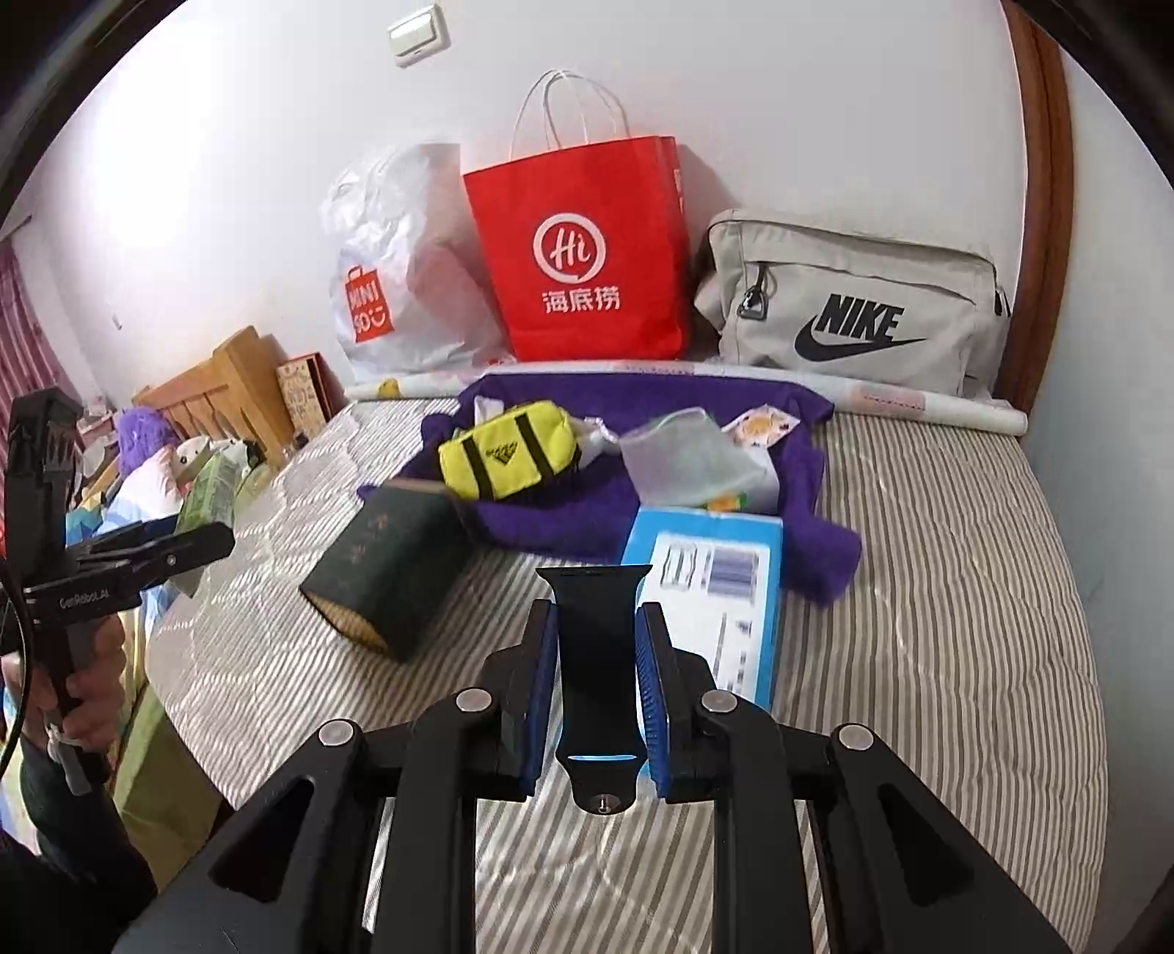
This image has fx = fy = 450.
(1) Which one is more in the foreground, the grey Nike bag at pixel <800, 296> or the dark box at pixel <385, 577>?
a: the grey Nike bag b: the dark box
Solution: b
(2) Give me the range from the camera to the sheet at pixel <955, 641>.
a: 220 mm b: 111 mm
Solution: a
(3) how long is the thing, the yellow pouch at pixel <523, 448>
a: 110 mm b: 55 mm
Solution: a
(4) Where along the depth axis is the yellow pouch at pixel <523, 448>, counting from the camera?
a: 1600 mm b: 359 mm c: 973 mm d: 591 mm
Solution: b
(5) how far is the dark box at pixel <385, 577> from the sheet at pixel <955, 641> in real life
a: 794 mm b: 1663 mm c: 380 mm
Solution: c
